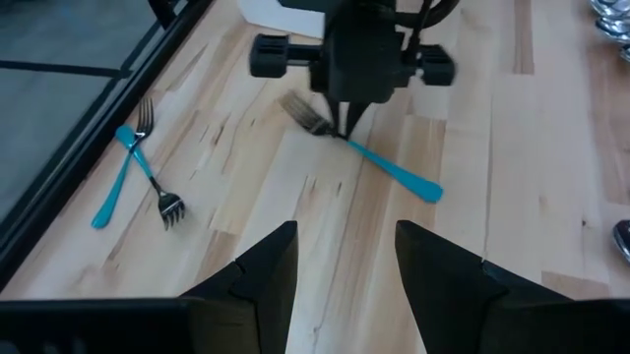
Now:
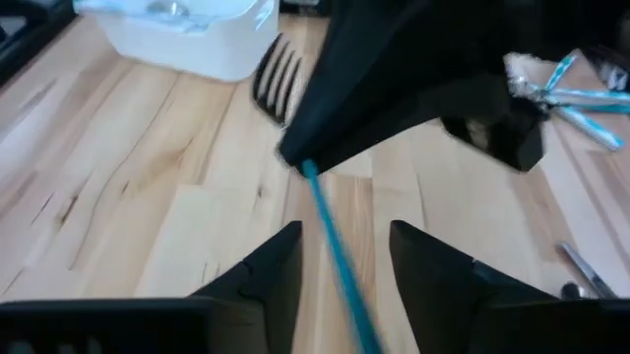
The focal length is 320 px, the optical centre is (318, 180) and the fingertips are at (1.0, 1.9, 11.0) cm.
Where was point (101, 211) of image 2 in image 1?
[238, 138]
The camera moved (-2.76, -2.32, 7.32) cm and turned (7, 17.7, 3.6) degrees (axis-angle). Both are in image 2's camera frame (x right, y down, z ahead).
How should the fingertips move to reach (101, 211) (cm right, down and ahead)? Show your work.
Same point in image 1: (238, 138)
Lens distortion: small, but there's too little parallax to triangulate reliably
Estimated depth ≈ 26.5 cm
Right of the camera ≈ -18.1 cm
Down from the camera ≈ 2.7 cm
From the fingertips = (right, down, depth) - fingertips = (-18.1, 2.7, 26.5) - (1.0, 1.9, 11.0) = (-19.1, 0.8, 15.5) cm
Between the fingers? no
